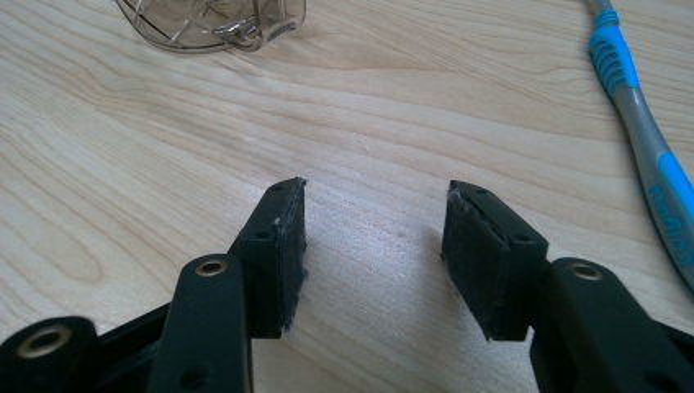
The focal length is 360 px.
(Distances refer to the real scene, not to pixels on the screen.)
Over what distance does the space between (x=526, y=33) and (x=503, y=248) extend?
0.455ft

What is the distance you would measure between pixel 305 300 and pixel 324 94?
0.081 meters

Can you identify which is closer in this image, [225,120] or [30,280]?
[30,280]

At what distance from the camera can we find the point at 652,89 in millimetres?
146

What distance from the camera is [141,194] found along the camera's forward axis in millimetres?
119

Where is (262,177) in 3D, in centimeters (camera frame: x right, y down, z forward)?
(-2.9, -0.6, 12.2)

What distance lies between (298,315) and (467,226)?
0.052m

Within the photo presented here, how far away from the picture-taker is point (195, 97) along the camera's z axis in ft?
0.462

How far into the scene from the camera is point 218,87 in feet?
0.471

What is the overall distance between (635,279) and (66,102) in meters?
0.209

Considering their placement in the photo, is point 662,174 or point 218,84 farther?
point 218,84

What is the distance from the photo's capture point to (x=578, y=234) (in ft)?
0.369

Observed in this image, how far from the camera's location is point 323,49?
0.156 m

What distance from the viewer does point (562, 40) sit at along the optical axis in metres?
0.161

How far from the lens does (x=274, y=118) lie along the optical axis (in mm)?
136

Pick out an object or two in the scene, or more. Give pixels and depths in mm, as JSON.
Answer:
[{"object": "toothbrush", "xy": [647, 140], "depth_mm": 120}]

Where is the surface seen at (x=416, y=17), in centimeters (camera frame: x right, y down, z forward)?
(3.3, -8.5, 16.8)
